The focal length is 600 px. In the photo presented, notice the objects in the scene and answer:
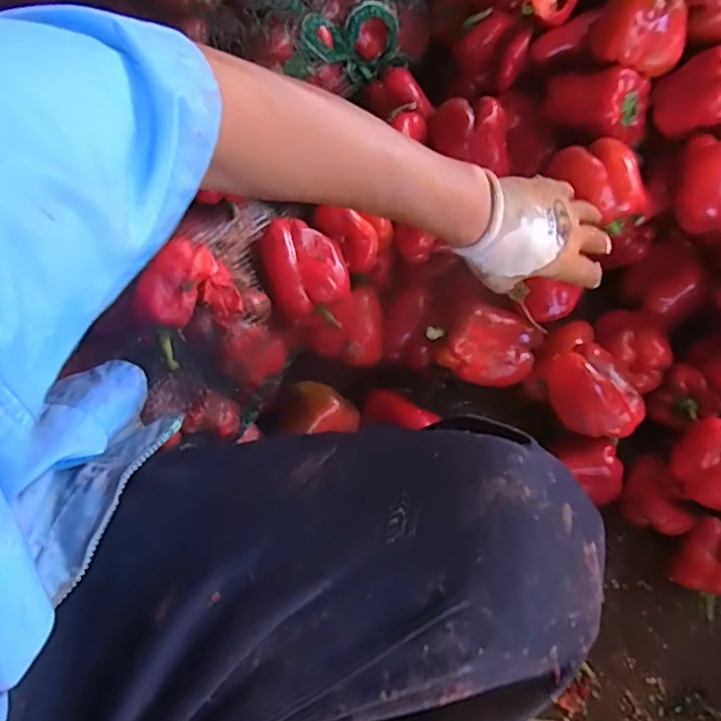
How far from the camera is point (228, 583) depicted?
30.2 cm

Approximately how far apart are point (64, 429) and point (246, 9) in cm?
47.5

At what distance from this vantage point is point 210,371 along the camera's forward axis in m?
0.582

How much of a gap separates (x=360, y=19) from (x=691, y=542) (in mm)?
680

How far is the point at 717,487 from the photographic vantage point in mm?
639

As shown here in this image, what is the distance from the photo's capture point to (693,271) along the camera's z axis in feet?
2.143

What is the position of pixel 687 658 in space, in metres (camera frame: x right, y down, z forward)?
(0.345, 0.314, 0.629)

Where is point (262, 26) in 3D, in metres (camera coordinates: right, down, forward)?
(-0.102, -0.347, 0.611)

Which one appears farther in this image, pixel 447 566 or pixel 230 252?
pixel 230 252

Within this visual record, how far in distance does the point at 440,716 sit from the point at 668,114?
0.586 metres

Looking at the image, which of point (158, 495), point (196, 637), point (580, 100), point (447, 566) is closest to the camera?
point (447, 566)

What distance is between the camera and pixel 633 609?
662 millimetres

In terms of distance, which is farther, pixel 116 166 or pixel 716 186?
pixel 716 186

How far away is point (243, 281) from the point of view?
60.7 cm

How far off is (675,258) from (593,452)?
0.248 metres

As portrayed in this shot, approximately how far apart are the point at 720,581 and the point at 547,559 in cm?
49.5

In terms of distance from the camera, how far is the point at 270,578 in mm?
291

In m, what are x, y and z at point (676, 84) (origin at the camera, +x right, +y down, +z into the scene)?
(0.323, -0.282, 0.588)

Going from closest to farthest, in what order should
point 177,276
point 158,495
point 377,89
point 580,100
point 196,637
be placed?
point 196,637 < point 158,495 < point 177,276 < point 580,100 < point 377,89

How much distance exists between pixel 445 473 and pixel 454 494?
0.48 inches

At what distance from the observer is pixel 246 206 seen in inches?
25.24

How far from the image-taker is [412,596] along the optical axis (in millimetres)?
262

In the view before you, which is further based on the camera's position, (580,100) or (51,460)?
(580,100)
